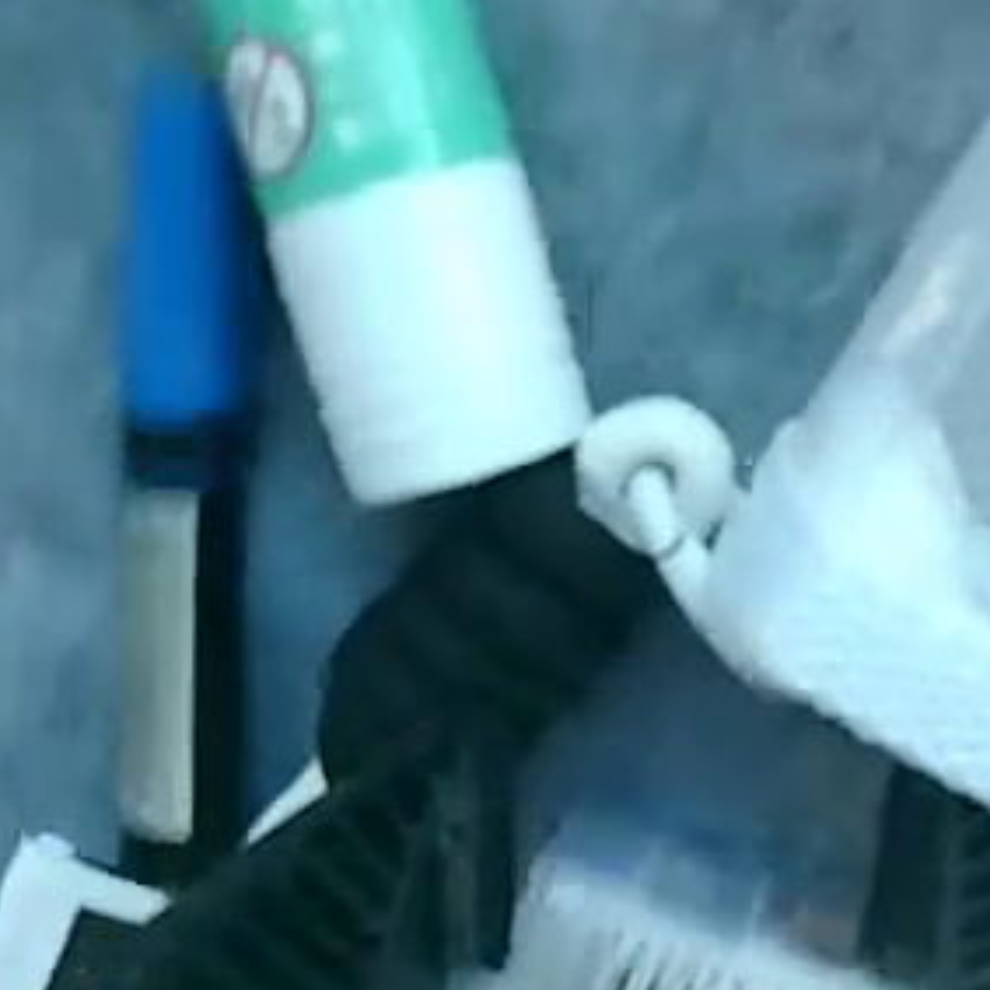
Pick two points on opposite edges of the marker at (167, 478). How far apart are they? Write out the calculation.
Physical size ≈ 1.0 cm
Edge pixels: (122, 478), (245, 479)
Apparent size = √((245 − 122)² + (479 − 478)²) = 123 px
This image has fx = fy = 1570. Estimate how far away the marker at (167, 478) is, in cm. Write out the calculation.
Depth = focal length × physical size / apparent size = 1570 × 1.0 / 123 = 12.8 cm
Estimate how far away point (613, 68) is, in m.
0.12
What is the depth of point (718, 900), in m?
0.12
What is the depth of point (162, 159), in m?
0.13
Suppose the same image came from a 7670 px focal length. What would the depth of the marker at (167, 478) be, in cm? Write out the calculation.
Depth = focal length × physical size / apparent size = 7670 × 1.0 / 123 = 62.4 cm
